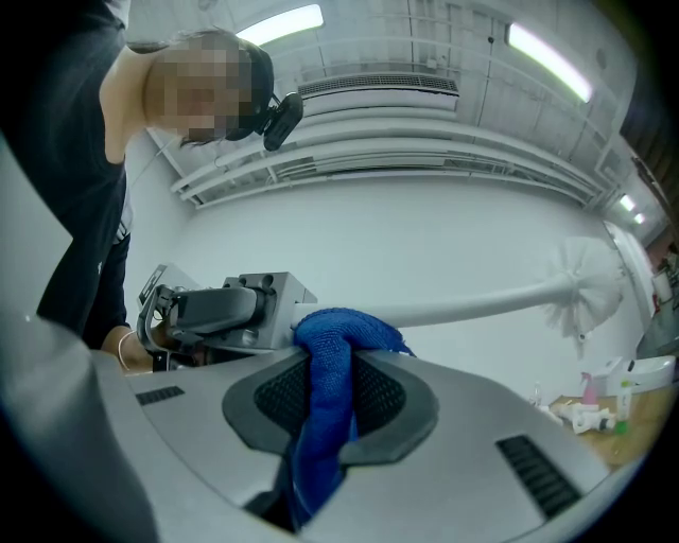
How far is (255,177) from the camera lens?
177.1 cm

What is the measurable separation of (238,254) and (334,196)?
37.89 inches

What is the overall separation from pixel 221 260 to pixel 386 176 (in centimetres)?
169.4

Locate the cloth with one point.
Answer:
(329, 403)

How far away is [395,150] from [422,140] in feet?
0.85

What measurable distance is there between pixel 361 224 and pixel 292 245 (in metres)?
0.53

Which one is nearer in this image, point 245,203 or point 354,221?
point 354,221

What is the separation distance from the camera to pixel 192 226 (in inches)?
65.24

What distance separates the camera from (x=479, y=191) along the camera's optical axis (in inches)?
44.61

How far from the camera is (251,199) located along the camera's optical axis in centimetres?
159.8

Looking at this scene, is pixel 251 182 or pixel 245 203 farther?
pixel 251 182

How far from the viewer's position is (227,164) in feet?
4.36

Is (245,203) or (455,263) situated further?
(245,203)

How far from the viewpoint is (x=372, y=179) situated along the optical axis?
137.5 cm

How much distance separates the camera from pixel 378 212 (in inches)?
45.79

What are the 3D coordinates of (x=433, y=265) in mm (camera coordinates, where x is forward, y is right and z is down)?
(880, 585, -11)

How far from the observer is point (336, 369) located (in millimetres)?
85

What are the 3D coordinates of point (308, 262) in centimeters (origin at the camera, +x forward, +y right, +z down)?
(104.8, -18.6, -3.3)

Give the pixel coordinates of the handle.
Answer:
(467, 309)
